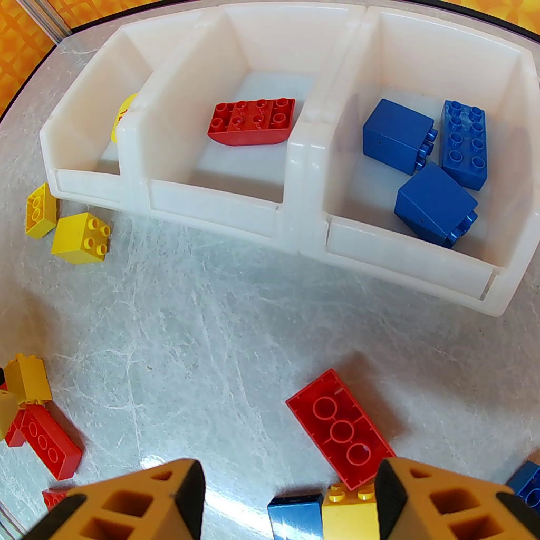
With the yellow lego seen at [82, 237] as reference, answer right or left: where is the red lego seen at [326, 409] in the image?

right

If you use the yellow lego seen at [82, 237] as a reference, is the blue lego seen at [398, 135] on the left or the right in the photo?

right

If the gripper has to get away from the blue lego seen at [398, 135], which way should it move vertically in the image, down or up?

down

